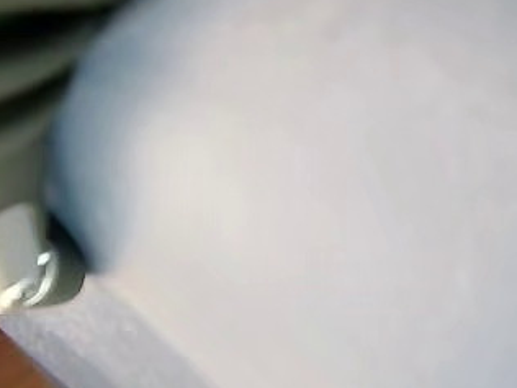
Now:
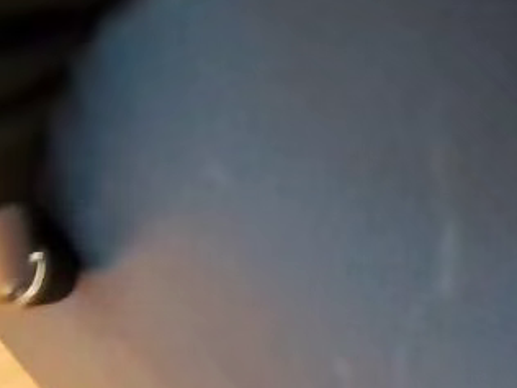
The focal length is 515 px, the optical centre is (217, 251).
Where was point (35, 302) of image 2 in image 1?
on the gripper
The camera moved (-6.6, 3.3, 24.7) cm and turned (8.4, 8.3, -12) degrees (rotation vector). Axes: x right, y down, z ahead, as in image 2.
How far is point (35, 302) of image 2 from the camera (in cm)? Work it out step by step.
Match in image 1: it moves with the camera, so can't triangulate
Estimated depth ≈ 9.9 cm
